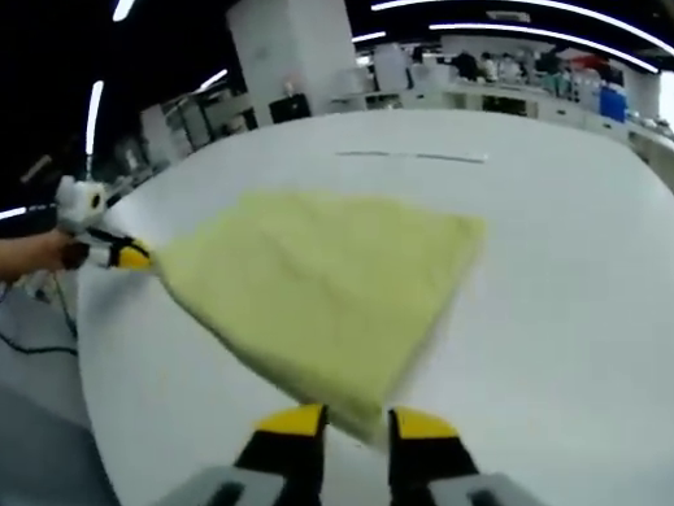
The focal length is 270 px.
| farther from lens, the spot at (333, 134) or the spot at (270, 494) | The spot at (333, 134) |
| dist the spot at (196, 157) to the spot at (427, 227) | 147.0 centimetres |
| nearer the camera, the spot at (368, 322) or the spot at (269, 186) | The spot at (368, 322) |
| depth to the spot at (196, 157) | 131.5 centimetres |
